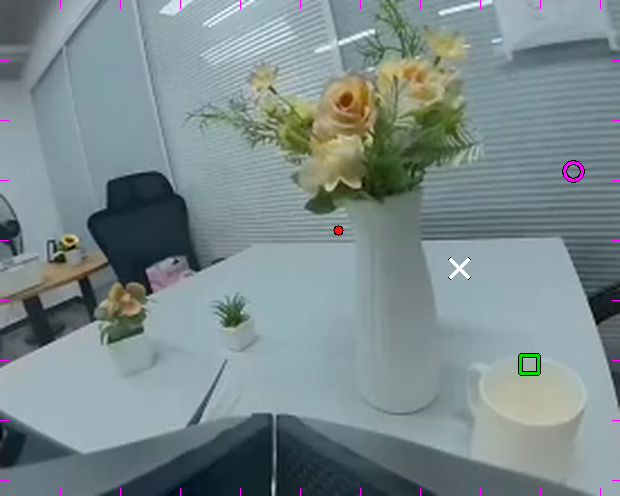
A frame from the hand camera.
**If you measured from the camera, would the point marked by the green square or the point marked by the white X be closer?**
The point marked by the green square.

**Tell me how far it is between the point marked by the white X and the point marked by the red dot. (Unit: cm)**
64.6 centimetres.

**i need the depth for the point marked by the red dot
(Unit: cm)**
130.0 centimetres.

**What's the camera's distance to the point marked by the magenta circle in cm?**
83.3 centimetres.

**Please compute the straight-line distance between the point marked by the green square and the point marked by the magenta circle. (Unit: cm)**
87.5 centimetres.

